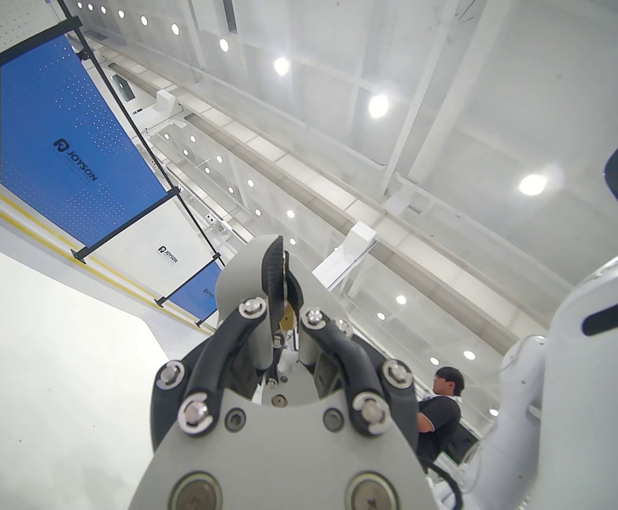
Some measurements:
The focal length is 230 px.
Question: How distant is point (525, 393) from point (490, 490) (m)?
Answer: 0.182 metres or so.

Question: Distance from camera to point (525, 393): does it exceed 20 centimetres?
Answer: Yes.

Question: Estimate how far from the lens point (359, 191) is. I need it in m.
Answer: Approximately 5.190 metres.

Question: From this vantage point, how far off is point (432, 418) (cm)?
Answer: Point (432, 418) sits about 123.1 centimetres away.

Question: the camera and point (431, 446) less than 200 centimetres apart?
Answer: Yes.

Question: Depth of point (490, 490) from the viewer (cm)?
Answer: Somewhere near 35.1 centimetres.

